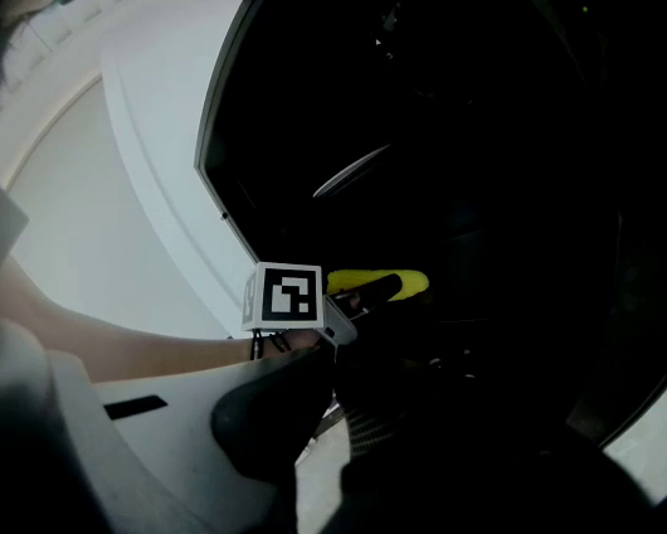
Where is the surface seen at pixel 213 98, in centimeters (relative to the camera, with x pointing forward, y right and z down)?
(14.4, -13.4, -18.1)

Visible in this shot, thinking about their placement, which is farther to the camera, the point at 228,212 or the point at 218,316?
the point at 218,316

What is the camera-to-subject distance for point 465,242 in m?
0.352

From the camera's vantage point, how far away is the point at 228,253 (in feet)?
2.087

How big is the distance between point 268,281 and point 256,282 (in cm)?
1.2

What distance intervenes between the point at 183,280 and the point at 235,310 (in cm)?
31.4

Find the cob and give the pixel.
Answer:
(413, 285)

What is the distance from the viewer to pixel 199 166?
245 millimetres

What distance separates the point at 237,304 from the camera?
2.180 feet

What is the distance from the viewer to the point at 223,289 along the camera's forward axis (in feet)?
2.116

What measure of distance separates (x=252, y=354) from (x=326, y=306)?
0.301 ft

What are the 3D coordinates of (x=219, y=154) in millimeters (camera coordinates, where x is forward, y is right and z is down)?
(224, -165, -159)

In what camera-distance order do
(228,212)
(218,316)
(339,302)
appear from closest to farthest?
(339,302), (228,212), (218,316)

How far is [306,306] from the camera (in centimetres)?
17.9

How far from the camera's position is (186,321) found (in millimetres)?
732

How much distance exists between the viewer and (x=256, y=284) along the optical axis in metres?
0.173

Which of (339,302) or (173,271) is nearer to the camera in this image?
(339,302)
